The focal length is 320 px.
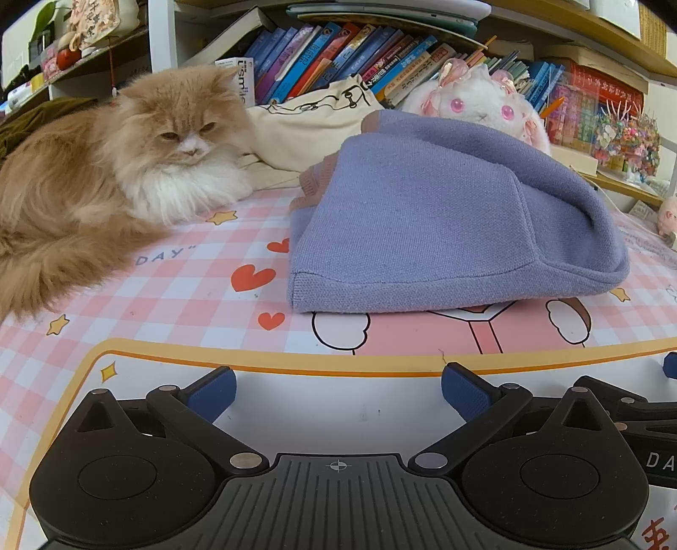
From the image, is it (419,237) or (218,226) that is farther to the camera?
(218,226)

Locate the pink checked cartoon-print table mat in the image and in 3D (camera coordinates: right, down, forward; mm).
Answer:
[177,296], at (-120, 3, 211)

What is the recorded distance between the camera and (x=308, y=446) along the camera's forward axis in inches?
4.90

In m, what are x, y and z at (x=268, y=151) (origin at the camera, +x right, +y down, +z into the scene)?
(-0.095, -0.187, 0.385)

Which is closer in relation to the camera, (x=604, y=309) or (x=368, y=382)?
(x=368, y=382)

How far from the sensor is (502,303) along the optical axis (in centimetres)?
19.9

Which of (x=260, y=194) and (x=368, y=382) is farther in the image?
(x=260, y=194)

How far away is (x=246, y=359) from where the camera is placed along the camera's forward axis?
16.6 centimetres

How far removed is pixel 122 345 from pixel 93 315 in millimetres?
57

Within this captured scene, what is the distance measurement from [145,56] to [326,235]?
84.2 cm

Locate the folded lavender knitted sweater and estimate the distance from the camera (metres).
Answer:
(444, 228), 0.193 metres

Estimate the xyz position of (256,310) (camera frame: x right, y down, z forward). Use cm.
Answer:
(-5.4, 1.2, 19.9)

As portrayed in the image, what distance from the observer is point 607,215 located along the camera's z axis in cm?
14.3

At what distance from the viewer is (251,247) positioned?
0.861ft

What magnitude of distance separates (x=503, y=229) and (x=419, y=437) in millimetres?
131

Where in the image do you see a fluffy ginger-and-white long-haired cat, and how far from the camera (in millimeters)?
[127, 169], 240 millimeters

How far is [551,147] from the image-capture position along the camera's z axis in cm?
39.9

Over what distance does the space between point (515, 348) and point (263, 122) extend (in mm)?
413

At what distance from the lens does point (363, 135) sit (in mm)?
244

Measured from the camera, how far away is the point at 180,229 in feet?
0.970
